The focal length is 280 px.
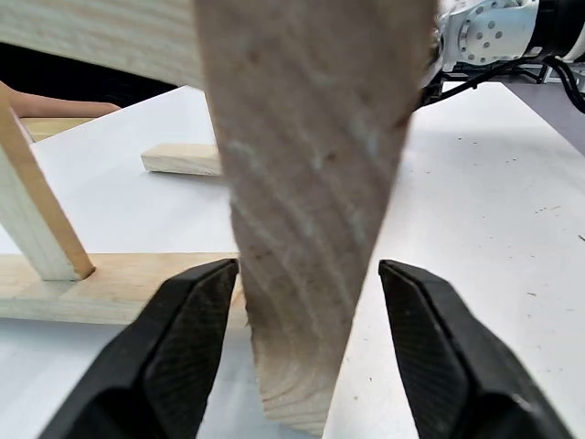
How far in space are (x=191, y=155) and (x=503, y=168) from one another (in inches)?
12.68

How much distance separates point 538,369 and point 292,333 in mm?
131

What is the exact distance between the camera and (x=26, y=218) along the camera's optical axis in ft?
0.40

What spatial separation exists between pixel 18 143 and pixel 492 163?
14.60 inches

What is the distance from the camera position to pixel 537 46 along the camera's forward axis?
0.849 feet

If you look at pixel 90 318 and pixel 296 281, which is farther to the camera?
pixel 90 318

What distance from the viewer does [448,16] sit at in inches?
10.55

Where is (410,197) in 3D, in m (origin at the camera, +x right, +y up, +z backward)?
(0.100, 0.041, -0.253)

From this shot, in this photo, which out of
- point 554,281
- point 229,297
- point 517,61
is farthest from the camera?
point 517,61

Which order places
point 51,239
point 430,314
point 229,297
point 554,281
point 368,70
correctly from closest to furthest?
point 368,70 < point 430,314 < point 229,297 < point 51,239 < point 554,281

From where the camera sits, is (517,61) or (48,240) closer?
(48,240)

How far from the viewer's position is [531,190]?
0.824ft

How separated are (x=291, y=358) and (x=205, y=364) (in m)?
0.03

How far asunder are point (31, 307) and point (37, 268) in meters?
0.02

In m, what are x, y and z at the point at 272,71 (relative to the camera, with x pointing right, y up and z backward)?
(-0.005, 0.029, -0.047)

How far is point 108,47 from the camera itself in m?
0.07

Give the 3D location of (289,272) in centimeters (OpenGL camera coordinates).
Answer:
(-0.3, -0.8, -7.1)

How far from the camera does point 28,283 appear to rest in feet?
0.47

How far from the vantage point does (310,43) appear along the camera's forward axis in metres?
0.04

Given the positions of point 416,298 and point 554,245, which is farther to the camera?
point 554,245

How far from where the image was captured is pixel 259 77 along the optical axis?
0.05 meters

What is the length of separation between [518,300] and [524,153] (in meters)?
0.24

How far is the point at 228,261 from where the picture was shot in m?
0.09
